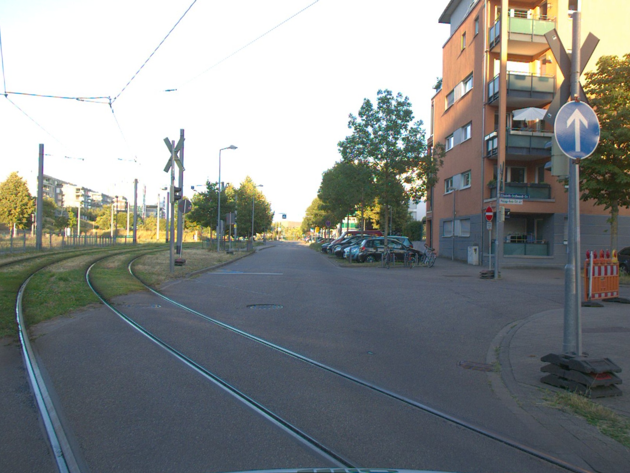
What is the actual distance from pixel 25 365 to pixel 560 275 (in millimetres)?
25017

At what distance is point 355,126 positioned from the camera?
3428 cm

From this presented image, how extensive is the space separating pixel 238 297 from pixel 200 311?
279cm

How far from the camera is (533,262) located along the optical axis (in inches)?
1299

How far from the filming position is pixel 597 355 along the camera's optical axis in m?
8.62

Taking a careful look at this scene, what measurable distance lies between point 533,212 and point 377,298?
64.7 feet

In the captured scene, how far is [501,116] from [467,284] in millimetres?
13489

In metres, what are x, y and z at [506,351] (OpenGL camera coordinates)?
(2.72, -1.55, -9.04)

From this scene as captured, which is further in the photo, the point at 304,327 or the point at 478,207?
the point at 478,207

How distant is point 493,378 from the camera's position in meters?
7.28

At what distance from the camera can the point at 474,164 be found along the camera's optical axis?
37.5 meters

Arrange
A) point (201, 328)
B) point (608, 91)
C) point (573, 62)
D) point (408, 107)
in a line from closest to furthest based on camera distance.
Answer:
point (573, 62)
point (201, 328)
point (608, 91)
point (408, 107)

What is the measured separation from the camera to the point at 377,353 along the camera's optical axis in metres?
8.53

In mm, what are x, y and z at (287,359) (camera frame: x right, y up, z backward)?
(-338, -1448, -7884)

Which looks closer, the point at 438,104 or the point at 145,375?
the point at 145,375

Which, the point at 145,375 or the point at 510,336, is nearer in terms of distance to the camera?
the point at 145,375

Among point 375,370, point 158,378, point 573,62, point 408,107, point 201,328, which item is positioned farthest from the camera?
point 408,107

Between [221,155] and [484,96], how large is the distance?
1878cm

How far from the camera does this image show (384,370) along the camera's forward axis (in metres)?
7.39

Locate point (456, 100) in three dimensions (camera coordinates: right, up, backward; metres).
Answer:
(9.34, 8.56, -42.02)

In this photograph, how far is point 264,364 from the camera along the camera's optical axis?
756 centimetres

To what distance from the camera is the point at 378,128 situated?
1367 inches

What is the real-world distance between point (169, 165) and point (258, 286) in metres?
7.38
